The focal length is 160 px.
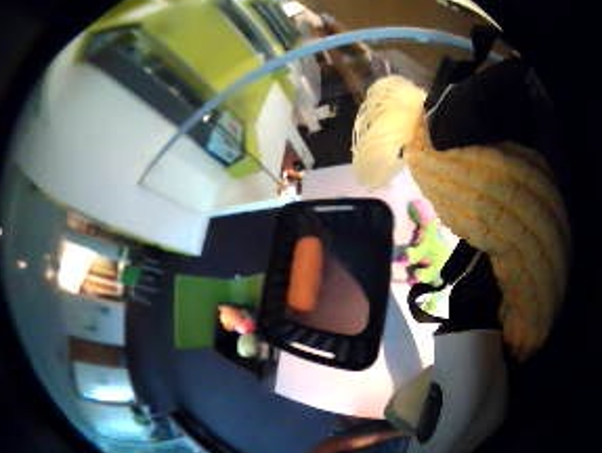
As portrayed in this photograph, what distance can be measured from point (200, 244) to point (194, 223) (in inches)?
11.17

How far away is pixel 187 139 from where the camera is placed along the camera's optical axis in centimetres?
158.9

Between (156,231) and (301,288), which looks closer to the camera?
(301,288)

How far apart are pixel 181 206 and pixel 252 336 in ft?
5.502

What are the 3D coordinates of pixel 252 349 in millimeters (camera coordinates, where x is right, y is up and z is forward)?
(-189, -575, 628)

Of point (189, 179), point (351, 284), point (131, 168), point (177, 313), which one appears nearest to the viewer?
point (351, 284)

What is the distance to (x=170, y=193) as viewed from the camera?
4.764ft

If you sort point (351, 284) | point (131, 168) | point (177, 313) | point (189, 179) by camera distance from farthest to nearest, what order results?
point (189, 179) → point (131, 168) → point (177, 313) → point (351, 284)

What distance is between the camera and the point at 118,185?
0.926 meters

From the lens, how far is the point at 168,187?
1426 mm

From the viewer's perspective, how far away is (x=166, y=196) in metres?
1.409

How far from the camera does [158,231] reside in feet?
4.407

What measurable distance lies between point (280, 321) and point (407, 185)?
0.537m

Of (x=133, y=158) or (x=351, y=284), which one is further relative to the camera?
(x=133, y=158)

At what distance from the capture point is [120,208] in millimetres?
964

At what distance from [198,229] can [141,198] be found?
795 mm

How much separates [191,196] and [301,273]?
1.904 metres

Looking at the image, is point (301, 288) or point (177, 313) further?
point (177, 313)

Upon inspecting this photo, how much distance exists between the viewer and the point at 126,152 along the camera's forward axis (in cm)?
96.1

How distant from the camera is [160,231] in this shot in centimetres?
136.7

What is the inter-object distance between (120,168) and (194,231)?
3.785ft

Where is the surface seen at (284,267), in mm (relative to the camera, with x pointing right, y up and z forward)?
(-45, -119, 467)

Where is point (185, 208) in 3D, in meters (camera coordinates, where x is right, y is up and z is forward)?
(-1.375, 0.192, 1.630)
